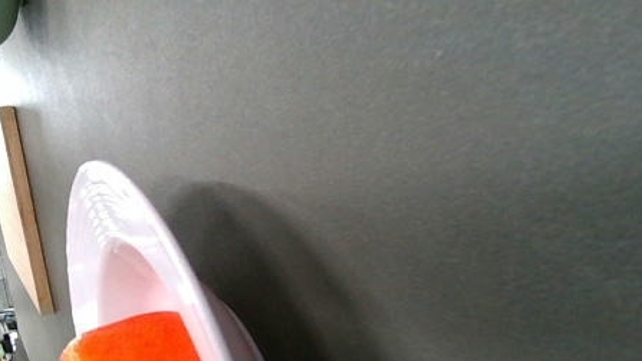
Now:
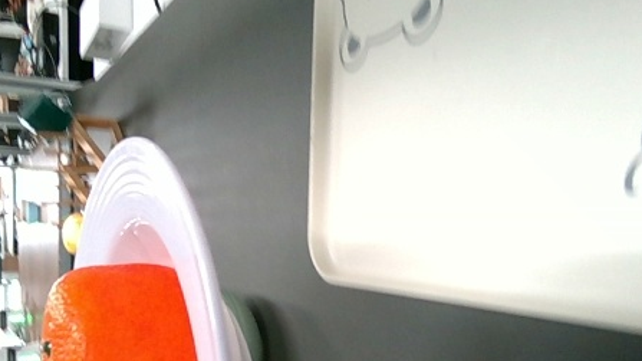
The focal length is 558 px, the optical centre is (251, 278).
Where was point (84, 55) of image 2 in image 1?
out of view
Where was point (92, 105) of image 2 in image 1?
out of view
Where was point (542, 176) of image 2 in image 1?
out of view
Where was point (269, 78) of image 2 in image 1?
out of view
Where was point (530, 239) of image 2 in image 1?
out of view
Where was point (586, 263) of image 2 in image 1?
out of view
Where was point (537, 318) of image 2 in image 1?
out of view
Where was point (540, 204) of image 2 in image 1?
out of view
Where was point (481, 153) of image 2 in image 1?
out of view
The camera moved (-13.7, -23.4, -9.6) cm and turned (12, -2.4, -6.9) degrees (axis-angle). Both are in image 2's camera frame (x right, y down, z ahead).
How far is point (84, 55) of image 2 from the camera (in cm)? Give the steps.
Match in image 1: out of view, so can't triangulate
Depth by eye ≈ 113.1 cm
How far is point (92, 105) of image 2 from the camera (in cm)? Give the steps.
Match in image 1: out of view, so can't triangulate
Depth by eye ≈ 125.7 cm
